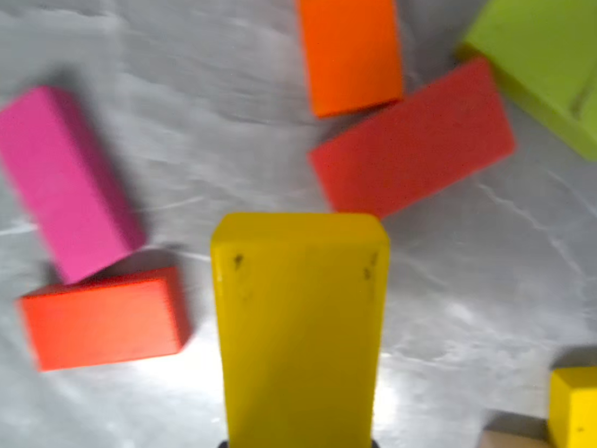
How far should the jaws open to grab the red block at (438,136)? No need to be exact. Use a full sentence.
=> The width across the red block at (438,136) works out to 3 centimetres.
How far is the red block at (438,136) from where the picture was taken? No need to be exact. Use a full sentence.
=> The red block at (438,136) sits 12 centimetres from the camera.
